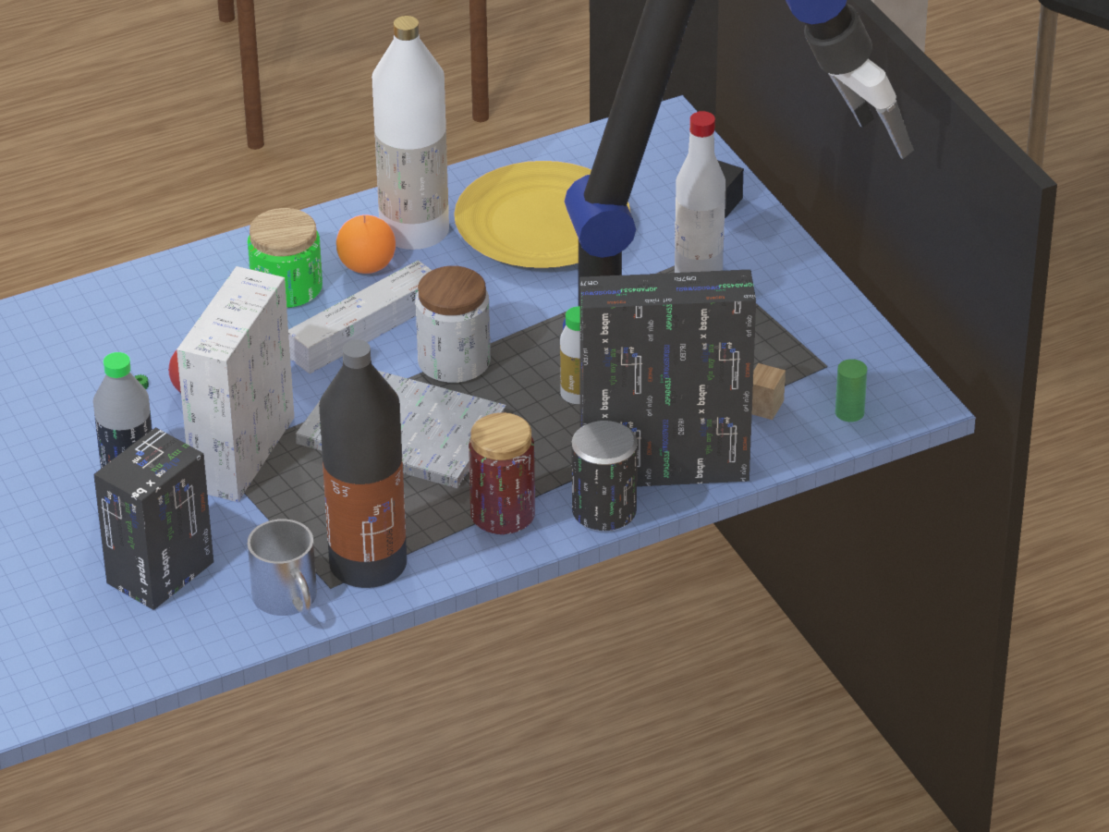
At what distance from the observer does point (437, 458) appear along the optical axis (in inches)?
164.53

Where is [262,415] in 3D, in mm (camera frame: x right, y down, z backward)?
(-338, -1, -4156)

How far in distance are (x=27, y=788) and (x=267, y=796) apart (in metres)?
0.327

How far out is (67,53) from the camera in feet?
20.316

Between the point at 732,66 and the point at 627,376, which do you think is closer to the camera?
the point at 627,376

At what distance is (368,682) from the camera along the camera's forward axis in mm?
5021

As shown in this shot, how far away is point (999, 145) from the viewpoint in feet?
13.525

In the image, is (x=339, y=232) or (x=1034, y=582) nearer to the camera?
(x=339, y=232)

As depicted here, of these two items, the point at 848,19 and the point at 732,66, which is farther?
the point at 732,66

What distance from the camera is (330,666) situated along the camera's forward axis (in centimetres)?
504.5

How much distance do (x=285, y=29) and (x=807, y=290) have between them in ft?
6.666

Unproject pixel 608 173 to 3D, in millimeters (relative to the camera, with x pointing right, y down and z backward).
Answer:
(62, -280, -4164)

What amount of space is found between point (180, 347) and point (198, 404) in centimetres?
7.8

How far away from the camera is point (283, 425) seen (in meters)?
4.231

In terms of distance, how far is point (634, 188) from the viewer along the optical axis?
460.1 cm

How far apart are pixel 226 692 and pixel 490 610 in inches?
15.70

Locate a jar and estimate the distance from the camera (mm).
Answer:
(287, 251), 4361 mm

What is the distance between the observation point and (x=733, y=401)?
408.6 cm
